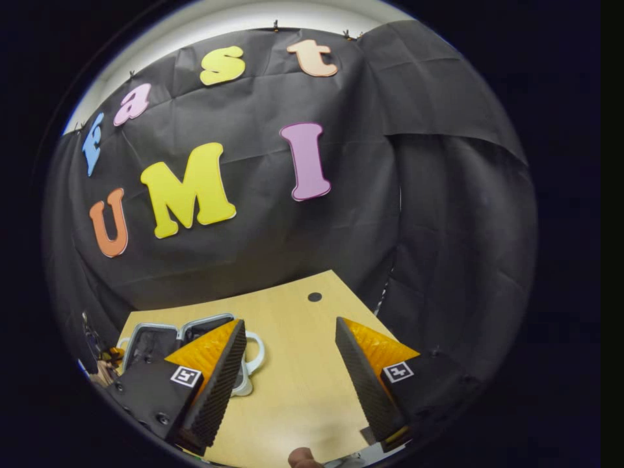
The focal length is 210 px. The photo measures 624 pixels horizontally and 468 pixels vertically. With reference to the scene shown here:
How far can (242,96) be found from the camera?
60.0 centimetres

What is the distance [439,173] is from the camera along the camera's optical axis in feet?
2.502

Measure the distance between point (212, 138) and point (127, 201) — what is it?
0.440 m

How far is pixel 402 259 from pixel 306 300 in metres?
0.583

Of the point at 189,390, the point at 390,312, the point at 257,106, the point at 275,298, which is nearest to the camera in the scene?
the point at 189,390

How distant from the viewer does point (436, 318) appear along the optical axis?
893 millimetres

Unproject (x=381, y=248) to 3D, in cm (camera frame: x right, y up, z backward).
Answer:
(34.3, -7.4, -101.5)

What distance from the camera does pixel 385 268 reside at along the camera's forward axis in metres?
1.080

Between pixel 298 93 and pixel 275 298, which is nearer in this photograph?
pixel 298 93

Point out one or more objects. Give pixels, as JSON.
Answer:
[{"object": "suitcase", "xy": [152, 335]}]

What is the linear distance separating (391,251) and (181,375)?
3.612 feet

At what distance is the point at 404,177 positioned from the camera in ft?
3.013

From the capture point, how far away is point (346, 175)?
32.84 inches

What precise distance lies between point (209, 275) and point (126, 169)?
619 mm

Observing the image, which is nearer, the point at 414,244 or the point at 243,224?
the point at 243,224

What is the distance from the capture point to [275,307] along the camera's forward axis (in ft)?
2.527

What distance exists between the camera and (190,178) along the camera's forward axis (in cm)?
65.1

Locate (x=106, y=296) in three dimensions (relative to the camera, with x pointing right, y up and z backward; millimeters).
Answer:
(-985, -316, -622)
